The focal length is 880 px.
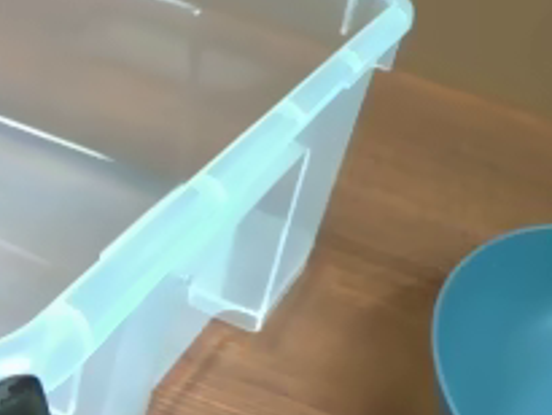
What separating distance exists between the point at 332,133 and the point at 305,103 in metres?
0.078

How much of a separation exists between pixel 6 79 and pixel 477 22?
0.296 meters

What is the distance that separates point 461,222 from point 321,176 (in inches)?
5.32

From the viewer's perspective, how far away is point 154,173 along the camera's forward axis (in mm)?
457

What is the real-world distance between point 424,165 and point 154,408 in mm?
237

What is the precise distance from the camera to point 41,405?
0.103 metres

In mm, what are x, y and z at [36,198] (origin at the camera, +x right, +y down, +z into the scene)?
(-103, -6, 432)

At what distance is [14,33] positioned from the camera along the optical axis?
457mm

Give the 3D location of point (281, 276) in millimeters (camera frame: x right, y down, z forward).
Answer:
(4, 29, 389)

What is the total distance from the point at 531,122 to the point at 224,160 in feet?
1.337

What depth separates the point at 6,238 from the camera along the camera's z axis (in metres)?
0.405

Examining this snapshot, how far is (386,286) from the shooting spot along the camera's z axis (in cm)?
41.8

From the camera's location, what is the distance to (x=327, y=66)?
0.290m

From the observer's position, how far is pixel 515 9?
0.570 metres

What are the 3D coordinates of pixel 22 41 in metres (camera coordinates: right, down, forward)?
(-0.118, -0.082, 0.457)

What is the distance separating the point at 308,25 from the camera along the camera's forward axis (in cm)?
39.0

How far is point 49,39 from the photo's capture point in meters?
0.450

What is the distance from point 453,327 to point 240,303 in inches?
3.61
